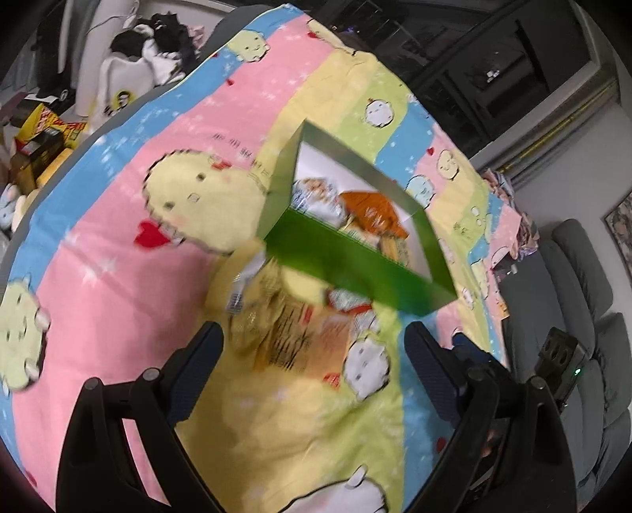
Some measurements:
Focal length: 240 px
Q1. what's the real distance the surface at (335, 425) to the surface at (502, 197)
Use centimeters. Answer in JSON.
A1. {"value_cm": 101}

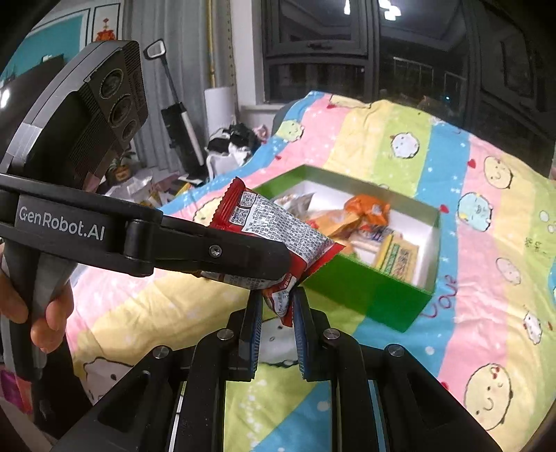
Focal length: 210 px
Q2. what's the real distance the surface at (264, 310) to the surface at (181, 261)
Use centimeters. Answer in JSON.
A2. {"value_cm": 19}

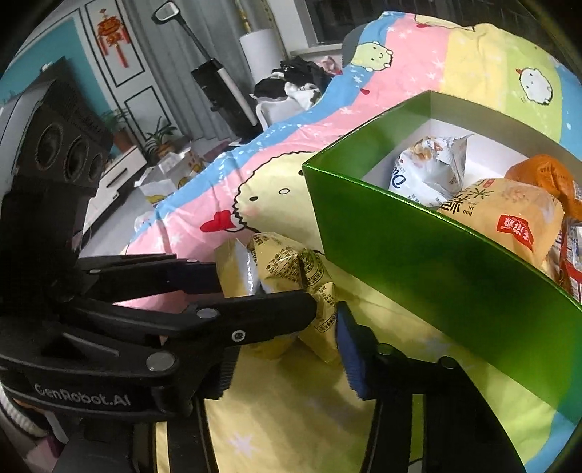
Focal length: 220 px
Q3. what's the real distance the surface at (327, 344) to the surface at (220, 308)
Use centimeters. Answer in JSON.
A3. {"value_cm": 6}

